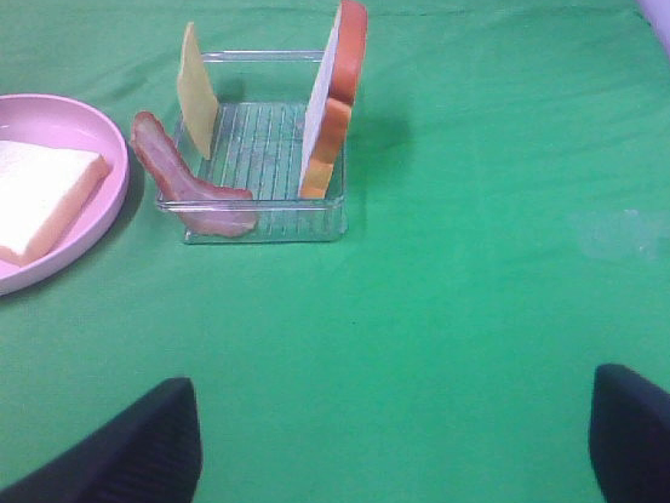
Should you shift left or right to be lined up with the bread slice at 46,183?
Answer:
Left.
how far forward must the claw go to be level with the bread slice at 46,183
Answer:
35.0 centimetres.
